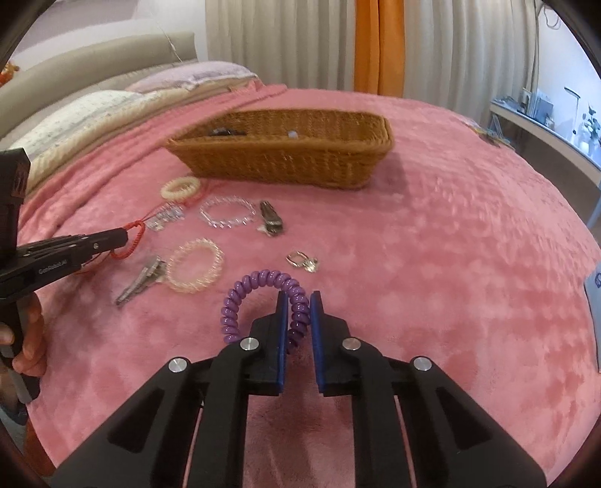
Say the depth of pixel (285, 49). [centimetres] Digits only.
146
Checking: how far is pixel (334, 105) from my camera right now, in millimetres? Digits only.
697
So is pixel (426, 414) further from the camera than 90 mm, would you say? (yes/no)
No
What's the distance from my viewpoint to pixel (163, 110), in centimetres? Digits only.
62
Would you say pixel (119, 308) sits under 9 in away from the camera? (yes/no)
Yes
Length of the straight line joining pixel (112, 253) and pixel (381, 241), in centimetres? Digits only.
25
